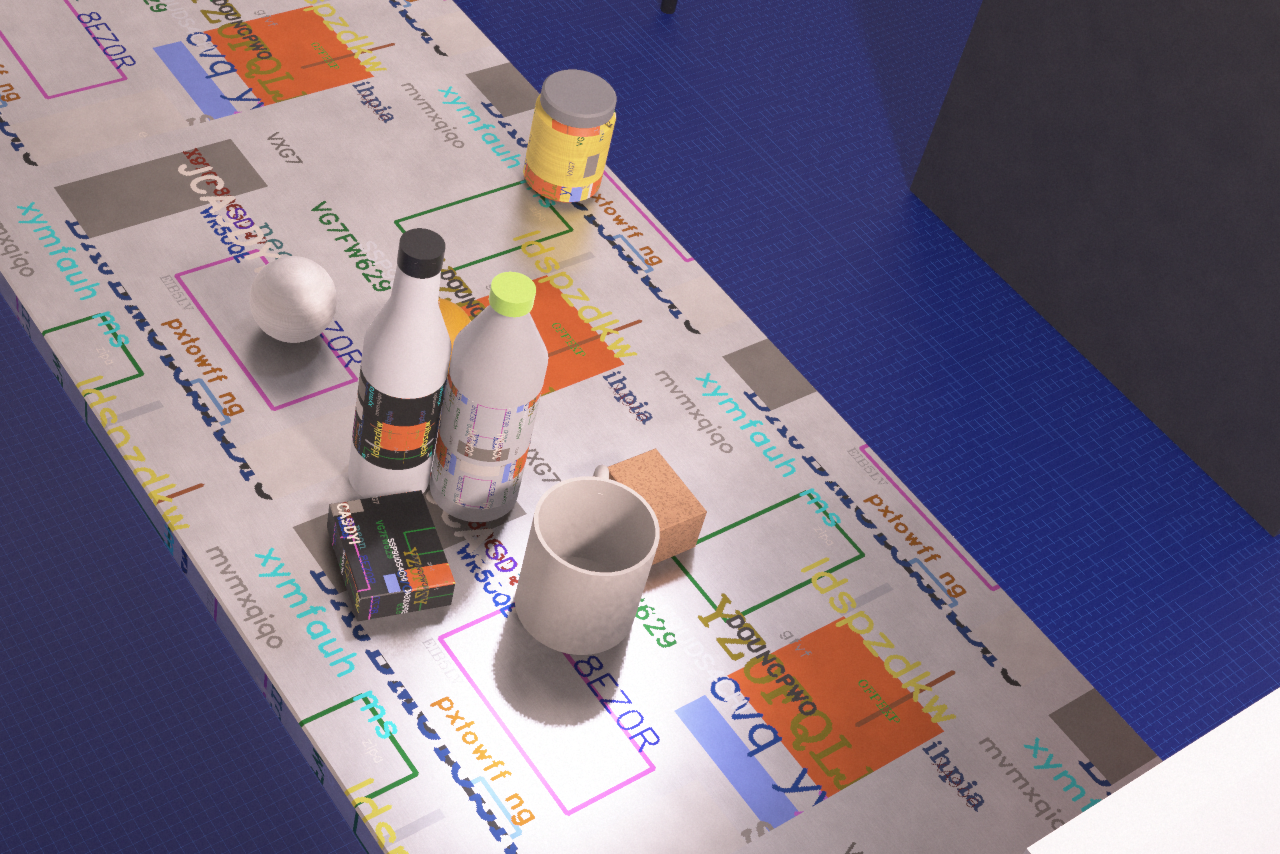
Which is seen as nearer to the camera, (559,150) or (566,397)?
(566,397)

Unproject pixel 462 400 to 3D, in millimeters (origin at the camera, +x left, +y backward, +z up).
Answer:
(122, -1298, 18)

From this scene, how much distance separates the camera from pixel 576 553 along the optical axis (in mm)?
1370

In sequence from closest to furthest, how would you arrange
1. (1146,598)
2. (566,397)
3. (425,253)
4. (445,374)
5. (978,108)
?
(425,253) < (445,374) < (566,397) < (1146,598) < (978,108)

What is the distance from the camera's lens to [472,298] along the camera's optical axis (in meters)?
1.538

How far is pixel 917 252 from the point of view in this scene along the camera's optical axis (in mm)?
3150

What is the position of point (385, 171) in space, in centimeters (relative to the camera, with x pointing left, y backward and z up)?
(21.8, -162.1, 21.9)

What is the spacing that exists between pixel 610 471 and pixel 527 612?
5.15 inches

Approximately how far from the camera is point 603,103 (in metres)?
1.582

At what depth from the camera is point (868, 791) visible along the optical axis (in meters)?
1.289

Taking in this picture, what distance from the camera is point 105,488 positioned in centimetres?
250.0

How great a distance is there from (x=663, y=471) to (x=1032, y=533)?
4.886 ft

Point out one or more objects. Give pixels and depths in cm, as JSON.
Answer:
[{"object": "box", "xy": [390, 555], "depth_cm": 131.2}, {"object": "mug", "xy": [590, 541], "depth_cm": 135.9}]

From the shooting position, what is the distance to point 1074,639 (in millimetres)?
2647

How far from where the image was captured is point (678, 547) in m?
1.390

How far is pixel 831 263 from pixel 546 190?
1517mm

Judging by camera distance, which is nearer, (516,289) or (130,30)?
(516,289)

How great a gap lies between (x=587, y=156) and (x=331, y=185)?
0.712 feet
